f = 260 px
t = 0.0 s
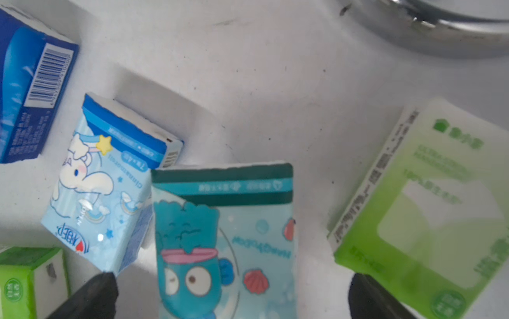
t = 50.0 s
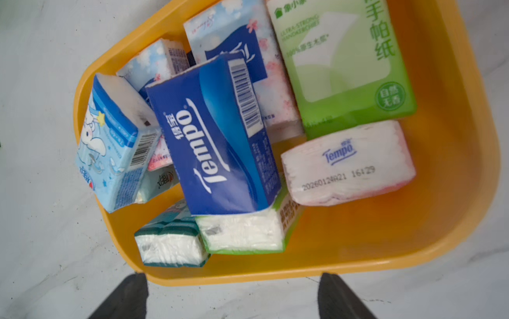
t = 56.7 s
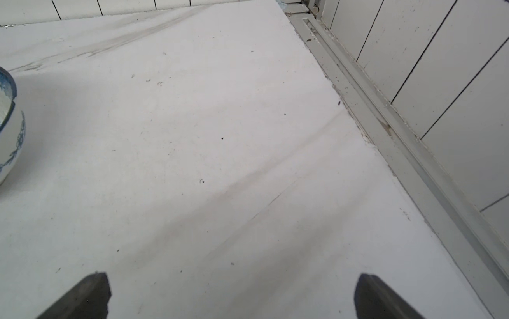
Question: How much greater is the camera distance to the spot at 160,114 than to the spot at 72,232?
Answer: 6.5 cm

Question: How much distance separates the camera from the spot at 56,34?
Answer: 29.9 cm

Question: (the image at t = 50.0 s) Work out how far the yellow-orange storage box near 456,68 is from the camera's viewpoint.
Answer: 11.5 cm

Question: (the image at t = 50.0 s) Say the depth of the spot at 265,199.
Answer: 13.4 cm

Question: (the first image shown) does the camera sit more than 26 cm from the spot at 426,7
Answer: No

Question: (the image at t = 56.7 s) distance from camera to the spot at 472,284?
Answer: 18.7 cm

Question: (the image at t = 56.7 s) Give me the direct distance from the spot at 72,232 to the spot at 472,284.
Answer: 26.4 cm

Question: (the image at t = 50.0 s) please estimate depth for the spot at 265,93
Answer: 14.1 cm

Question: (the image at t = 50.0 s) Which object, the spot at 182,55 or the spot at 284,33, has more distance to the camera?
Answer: The spot at 182,55

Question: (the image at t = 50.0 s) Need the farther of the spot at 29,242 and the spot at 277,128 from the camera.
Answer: The spot at 29,242

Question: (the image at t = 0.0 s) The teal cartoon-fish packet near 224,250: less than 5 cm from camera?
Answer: No

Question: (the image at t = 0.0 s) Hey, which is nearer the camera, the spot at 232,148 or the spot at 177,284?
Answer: The spot at 177,284

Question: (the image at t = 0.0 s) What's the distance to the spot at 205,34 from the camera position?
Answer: 13.5 cm

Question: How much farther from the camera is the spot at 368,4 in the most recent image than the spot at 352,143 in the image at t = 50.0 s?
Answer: 21.5 cm

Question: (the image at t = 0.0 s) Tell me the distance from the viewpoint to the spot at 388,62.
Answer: 12.8 cm

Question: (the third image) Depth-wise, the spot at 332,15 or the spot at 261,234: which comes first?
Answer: The spot at 261,234

